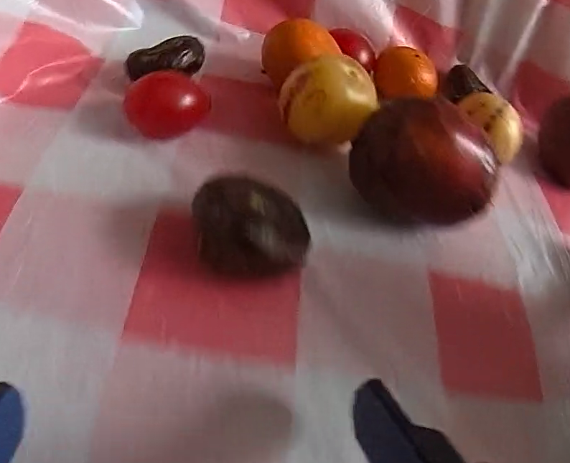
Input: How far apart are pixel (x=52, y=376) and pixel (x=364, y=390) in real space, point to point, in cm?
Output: Approximately 9.0 cm.
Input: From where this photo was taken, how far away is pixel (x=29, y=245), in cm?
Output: Roughly 14.0 cm.
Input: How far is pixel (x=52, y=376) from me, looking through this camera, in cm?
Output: Approximately 11.3 cm.
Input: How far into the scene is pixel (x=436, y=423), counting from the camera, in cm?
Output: I'd say 13.8 cm.
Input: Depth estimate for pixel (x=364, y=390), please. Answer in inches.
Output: 4.3 in.
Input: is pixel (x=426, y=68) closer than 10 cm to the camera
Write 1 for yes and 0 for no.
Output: 0
